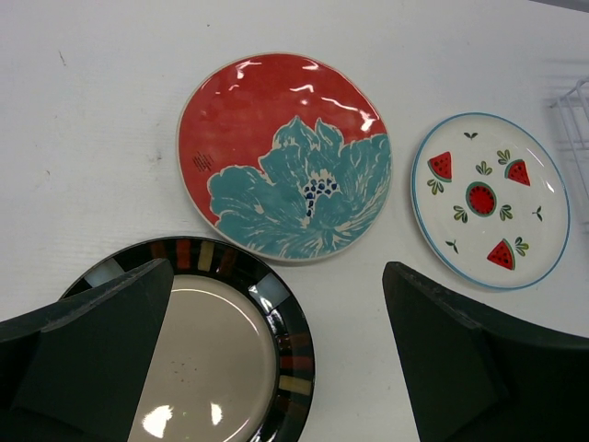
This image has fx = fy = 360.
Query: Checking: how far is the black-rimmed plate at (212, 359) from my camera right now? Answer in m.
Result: 0.312 m.
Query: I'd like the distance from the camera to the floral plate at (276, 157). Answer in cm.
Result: 36.1 cm.
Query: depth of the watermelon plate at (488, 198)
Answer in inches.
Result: 16.2 in.
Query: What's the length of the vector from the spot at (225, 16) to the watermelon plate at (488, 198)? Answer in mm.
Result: 360 mm.
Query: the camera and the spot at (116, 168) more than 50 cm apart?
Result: No.
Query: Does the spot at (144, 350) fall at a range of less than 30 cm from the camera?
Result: Yes.
